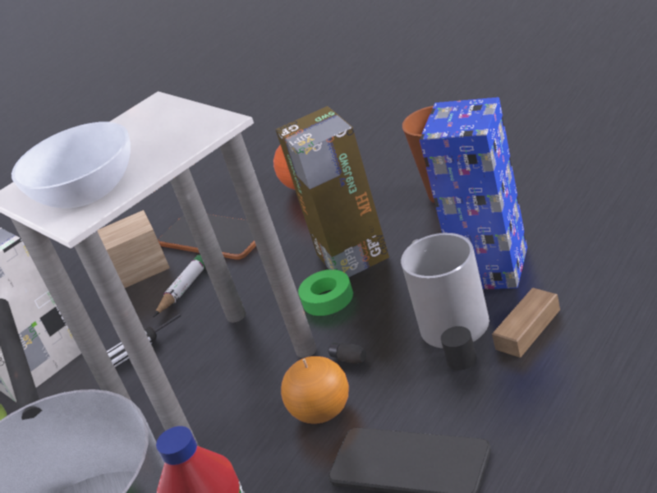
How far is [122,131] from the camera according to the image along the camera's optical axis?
0.938 m

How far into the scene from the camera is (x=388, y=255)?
48.94 inches

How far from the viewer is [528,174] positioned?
1313mm

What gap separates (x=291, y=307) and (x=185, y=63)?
935 millimetres

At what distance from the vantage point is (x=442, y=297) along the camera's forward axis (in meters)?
1.046

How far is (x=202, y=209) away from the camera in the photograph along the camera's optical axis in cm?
114.0

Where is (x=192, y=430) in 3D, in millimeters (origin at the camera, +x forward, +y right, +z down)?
(1088, -143, 194)

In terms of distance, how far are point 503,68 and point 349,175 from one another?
500 millimetres

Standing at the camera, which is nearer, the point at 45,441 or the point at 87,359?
the point at 45,441

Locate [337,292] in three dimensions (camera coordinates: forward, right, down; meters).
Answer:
(1.185, 0.010, 0.052)

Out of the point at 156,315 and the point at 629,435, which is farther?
the point at 156,315

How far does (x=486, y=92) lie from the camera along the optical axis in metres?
1.518

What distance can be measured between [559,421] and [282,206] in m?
0.567

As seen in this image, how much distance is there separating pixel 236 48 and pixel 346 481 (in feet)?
3.685

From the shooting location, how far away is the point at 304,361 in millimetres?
1018

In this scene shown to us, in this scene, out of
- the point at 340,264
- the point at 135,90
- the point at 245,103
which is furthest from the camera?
the point at 135,90

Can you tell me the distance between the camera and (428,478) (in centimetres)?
93.9

